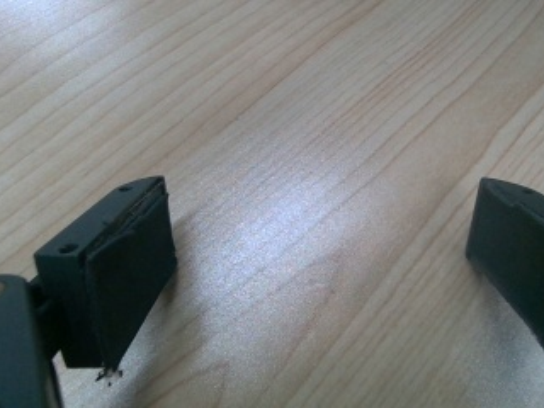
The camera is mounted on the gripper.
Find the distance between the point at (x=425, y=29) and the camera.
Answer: 0.136 m.
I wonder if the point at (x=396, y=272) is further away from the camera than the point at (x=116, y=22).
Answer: No.
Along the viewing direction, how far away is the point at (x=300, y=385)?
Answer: 0.088 m.
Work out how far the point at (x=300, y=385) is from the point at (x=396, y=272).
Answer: 0.038 m.
